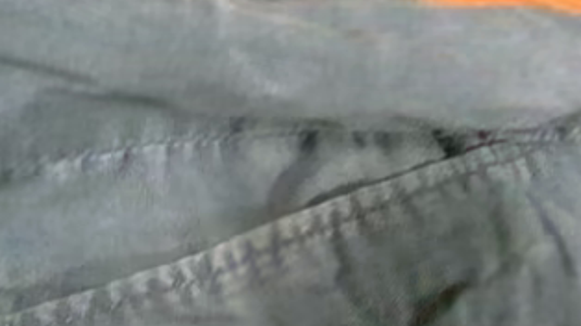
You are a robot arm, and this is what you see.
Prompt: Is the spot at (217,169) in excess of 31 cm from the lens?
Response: No.

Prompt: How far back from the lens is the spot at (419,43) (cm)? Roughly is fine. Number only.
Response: 21

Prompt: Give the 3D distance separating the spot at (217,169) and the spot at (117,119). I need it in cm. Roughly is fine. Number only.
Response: 4

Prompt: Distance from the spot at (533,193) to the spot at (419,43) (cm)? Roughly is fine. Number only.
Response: 8

